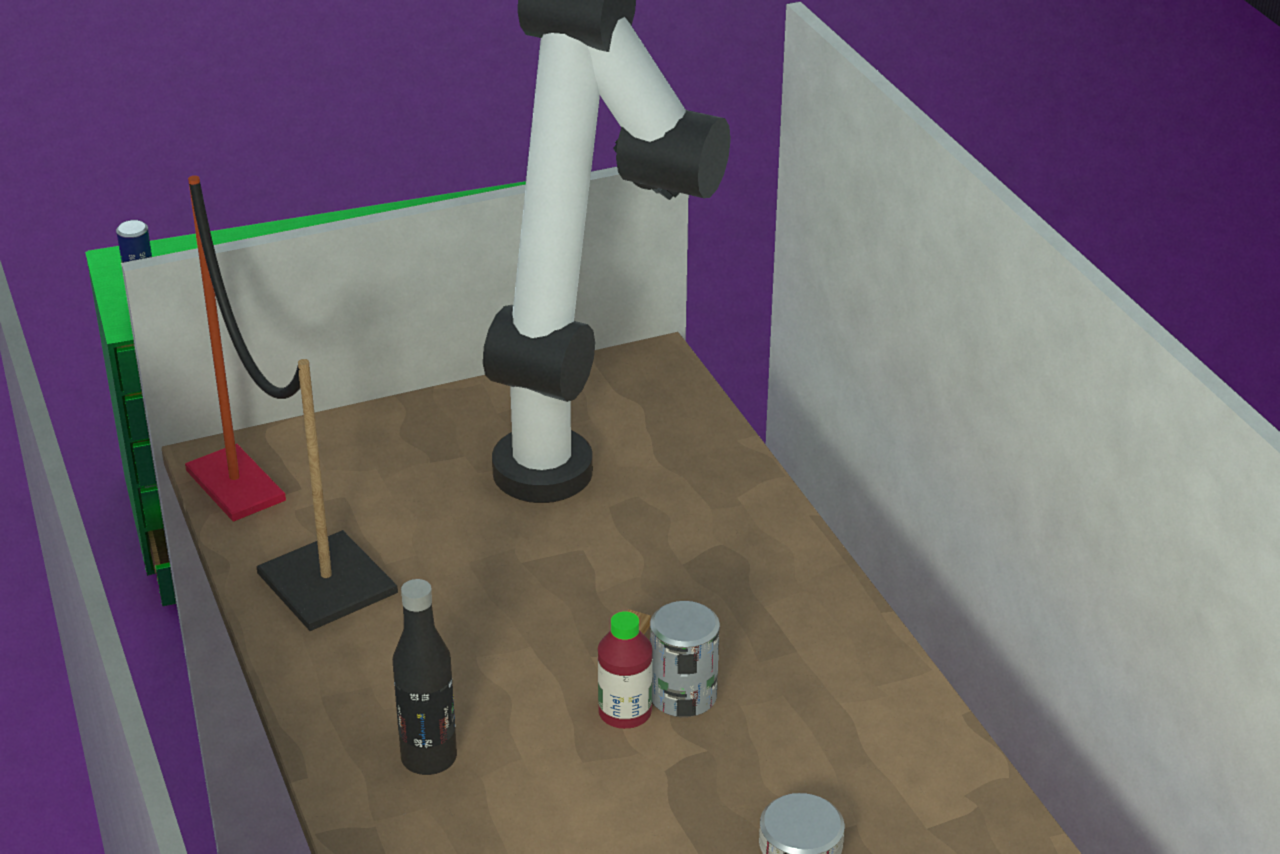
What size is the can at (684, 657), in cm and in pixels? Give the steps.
Physical span ≈ 12.6 cm
Endpoints: (684, 601), (684, 716)
Apparent span = 716 − 601 = 115 px
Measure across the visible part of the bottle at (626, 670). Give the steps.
Physical span ≈ 5.6 cm
Endpoints: (598, 670), (651, 670)
Apparent span = 651 − 598 = 53 px
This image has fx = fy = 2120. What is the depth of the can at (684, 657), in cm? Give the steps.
Depth = focal length × physical span / apparent span = 2120 × 12.6 / 115 = 232.3 cm
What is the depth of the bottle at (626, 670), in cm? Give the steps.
Depth = focal length × physical span / apparent span = 2120 × 5.6 / 53 = 224.0 cm
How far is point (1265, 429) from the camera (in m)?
1.968
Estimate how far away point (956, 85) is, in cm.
546.8
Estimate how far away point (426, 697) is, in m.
2.167
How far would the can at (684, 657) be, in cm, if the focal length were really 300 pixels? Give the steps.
Depth = focal length × physical span / apparent span = 300 × 12.6 / 115 = 32.9 cm
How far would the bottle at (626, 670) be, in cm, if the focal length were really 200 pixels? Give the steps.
Depth = focal length × physical span / apparent span = 200 × 5.6 / 53 = 21.1 cm
